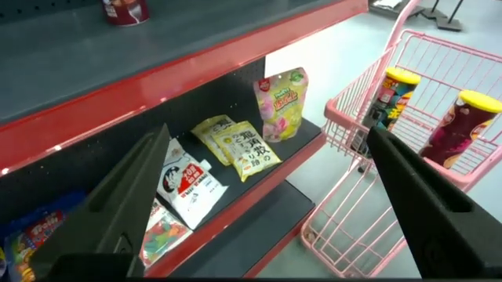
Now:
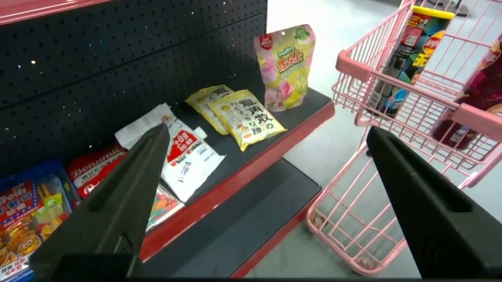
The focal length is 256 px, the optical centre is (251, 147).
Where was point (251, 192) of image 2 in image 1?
[249, 209]
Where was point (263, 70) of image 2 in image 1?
[261, 109]
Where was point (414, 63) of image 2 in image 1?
[389, 116]
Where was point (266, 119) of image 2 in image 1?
[264, 151]
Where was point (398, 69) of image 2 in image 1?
[375, 119]
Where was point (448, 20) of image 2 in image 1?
[415, 84]
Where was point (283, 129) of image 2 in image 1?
[279, 161]
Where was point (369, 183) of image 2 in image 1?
[359, 200]
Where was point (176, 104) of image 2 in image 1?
[183, 134]
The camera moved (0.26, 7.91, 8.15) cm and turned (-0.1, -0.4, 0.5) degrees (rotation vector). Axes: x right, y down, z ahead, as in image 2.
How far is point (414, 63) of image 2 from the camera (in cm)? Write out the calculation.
In image 1: (389, 116)
Lens distortion: small
Without the rotation = (389, 116) rotated by (0.1, 0.4, -0.5) degrees = (391, 114)
Parallax in y = 114 - 63 = 51 px
Pixels from centre = 114 - 147 = -33 px
Depth = (focal length * move down - pixels from centre * move ahead) / parallax = (256 * 7.91 - (-33) * 8.15) / 51 = (2024.96 - (-268.95)) / 51 = 2293.91 / 51 = 45.0 cm
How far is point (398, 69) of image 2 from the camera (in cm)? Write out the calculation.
In image 1: (375, 119)
Lens distortion: small
Without the rotation = (375, 119) rotated by (0.1, 0.4, -0.5) degrees = (377, 117)
Parallax in y = 117 - 69 = 48 px
Pixels from centre = 117 - 147 = -30 px
Depth = (focal length * move down - pixels from centre * move ahead) / parallax = (256 * 7.91 - (-30) * 8.15) / 48 = (2024.96 - (-244.5)) / 48 = 2269.46 / 48 = 47.3 cm
